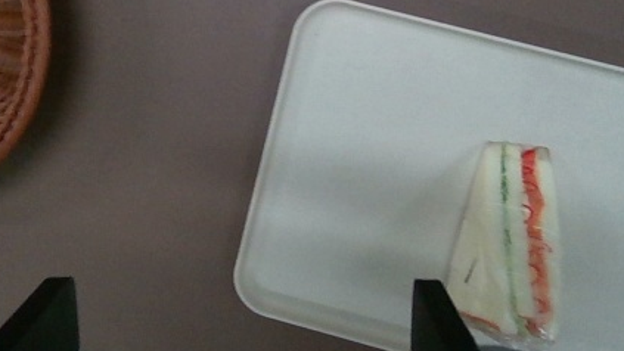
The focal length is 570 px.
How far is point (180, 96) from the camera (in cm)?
47.3
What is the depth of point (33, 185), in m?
0.493
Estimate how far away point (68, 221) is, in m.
0.494
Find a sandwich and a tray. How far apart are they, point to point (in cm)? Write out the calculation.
Sandwich: pixel (514, 244), depth: about 44.6 cm
Tray: pixel (376, 140), depth: about 45.9 cm
Gap in the image plane: about 13.2 cm
Depth gap = 45.9 - 44.6 = 1.3 cm
Straight-line distance = sqrt(gap in the image plane^2 + depth gap^2) = sqrt(13.2^2 + 1.3^2) = 13.3 cm
